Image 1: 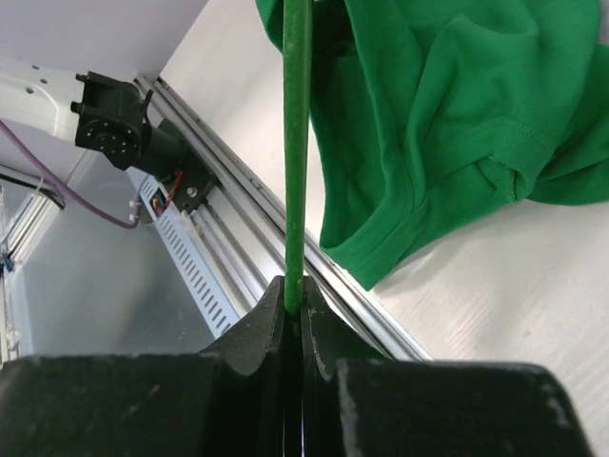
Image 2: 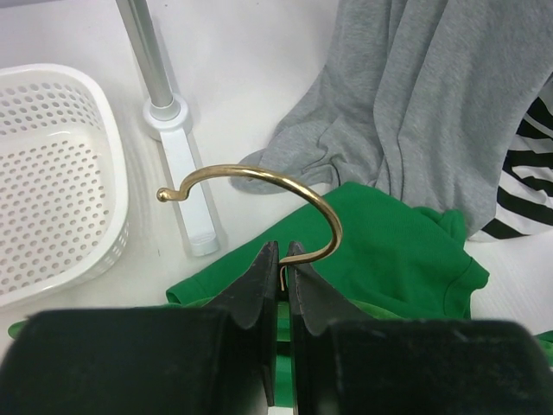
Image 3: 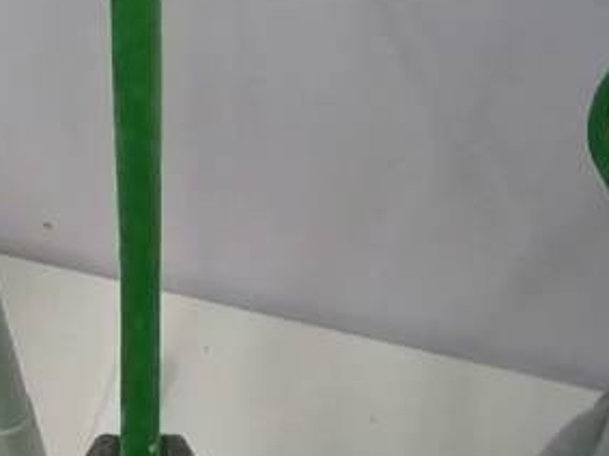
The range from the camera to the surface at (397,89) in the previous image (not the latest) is 35.7 cm.
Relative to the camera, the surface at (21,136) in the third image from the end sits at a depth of 67.4 cm.
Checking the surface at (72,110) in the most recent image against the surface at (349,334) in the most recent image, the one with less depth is the surface at (72,110) in the most recent image.
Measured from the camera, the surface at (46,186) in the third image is 65.7 cm away.
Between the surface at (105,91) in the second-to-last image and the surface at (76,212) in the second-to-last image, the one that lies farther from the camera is the surface at (105,91) in the second-to-last image.
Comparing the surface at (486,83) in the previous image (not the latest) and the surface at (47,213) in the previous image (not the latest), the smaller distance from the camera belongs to the surface at (486,83) in the previous image (not the latest).
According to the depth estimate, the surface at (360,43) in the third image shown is 51.8 cm from the camera.
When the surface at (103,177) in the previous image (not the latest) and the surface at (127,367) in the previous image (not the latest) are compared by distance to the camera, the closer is the surface at (127,367) in the previous image (not the latest).
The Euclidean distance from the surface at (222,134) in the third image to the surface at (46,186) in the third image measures 16.7 cm.
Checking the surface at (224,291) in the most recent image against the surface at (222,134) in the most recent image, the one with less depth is the surface at (222,134) in the most recent image.
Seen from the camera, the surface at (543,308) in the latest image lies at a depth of 65.4 cm.
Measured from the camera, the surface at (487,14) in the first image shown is 27.4 cm away.
